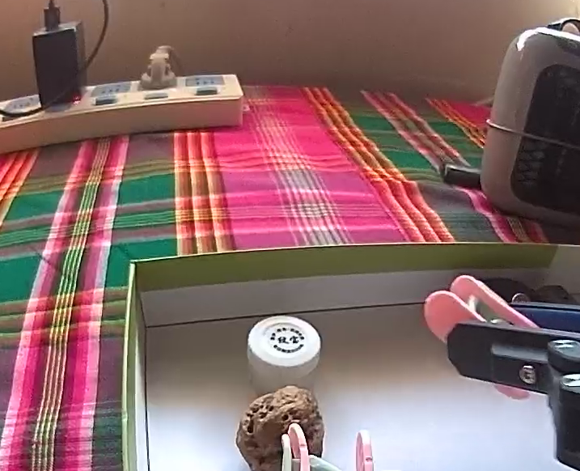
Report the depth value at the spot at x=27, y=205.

approx. 292 millimeters

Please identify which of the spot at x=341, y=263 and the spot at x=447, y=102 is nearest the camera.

the spot at x=341, y=263

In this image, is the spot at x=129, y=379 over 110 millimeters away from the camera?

yes

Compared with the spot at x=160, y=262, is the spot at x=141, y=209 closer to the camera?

no

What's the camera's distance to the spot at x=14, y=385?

approx. 176 millimeters

